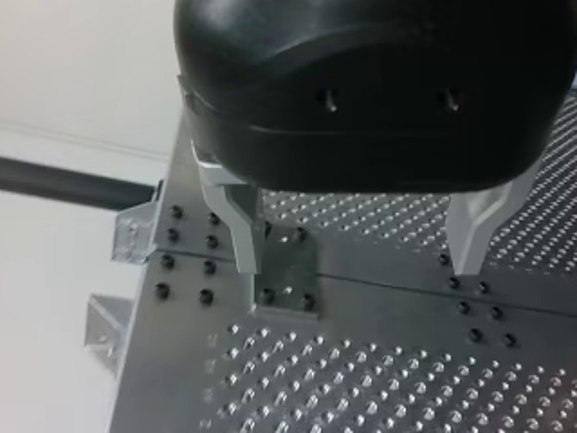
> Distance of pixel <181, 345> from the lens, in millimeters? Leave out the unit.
346
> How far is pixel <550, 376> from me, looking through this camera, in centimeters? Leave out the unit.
41.0
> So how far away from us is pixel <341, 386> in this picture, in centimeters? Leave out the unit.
35.1
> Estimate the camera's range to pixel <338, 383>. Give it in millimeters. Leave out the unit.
353
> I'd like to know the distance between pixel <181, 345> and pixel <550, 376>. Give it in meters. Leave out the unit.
0.280
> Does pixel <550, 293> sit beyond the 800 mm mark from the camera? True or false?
False.
